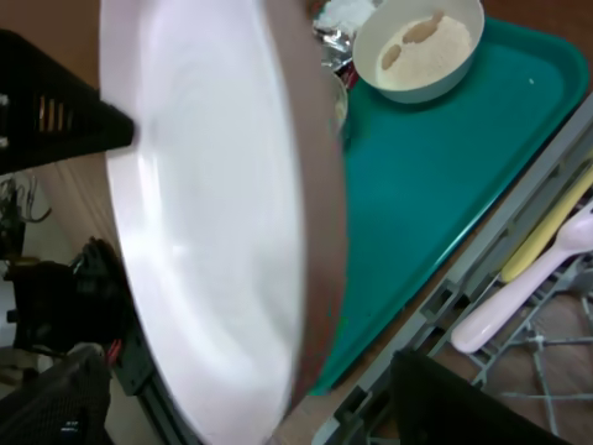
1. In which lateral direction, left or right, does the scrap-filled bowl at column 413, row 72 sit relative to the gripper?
right
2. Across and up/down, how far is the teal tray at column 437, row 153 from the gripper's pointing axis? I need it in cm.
right: 18.3 cm; down: 3.2 cm
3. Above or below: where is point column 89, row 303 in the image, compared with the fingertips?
above
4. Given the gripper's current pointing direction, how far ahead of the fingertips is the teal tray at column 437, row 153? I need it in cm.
31.2 cm
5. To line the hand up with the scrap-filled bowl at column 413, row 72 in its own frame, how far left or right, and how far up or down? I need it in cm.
right: 17.0 cm; up: 3.9 cm
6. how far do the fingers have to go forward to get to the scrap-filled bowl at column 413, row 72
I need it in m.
0.375 m
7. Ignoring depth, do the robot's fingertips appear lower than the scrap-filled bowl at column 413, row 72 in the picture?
yes
